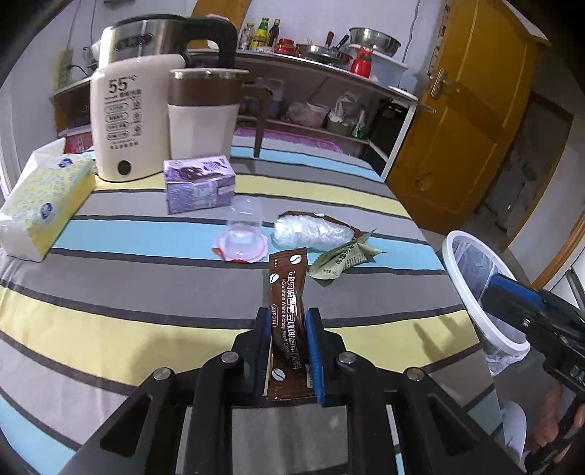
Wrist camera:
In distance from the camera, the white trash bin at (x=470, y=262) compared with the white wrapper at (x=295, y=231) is farther.
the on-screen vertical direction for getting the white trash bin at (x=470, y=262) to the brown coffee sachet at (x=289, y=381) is down
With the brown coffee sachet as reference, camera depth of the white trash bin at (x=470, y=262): farther.
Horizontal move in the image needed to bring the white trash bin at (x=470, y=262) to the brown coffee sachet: left.
